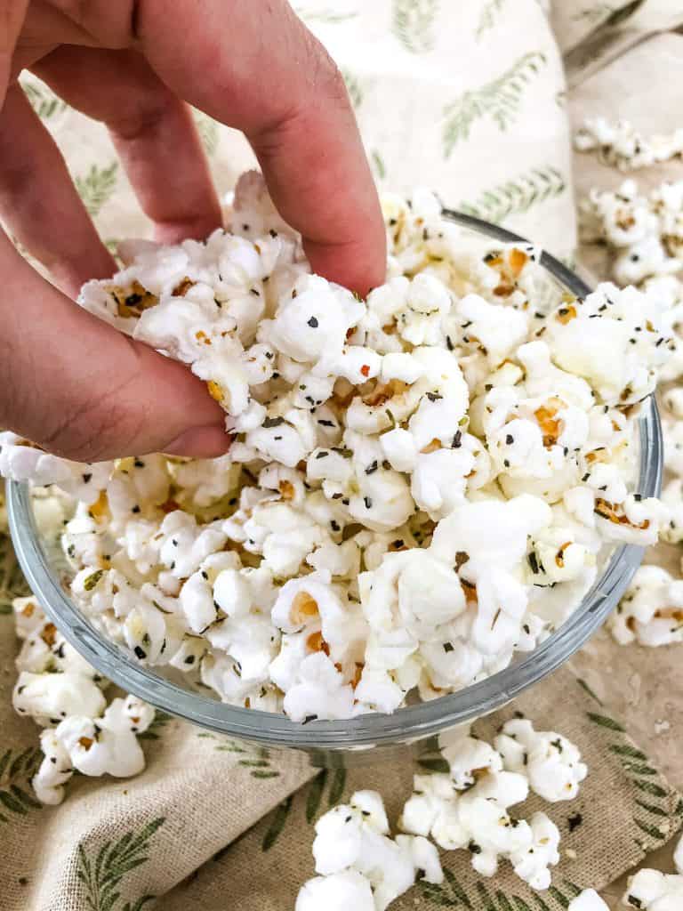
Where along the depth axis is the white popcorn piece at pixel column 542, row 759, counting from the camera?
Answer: About 315 mm.
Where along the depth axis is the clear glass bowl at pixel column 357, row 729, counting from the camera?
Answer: About 280 mm.
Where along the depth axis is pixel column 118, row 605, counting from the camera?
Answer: About 294 mm.
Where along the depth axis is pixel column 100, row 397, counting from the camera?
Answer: About 247 mm.
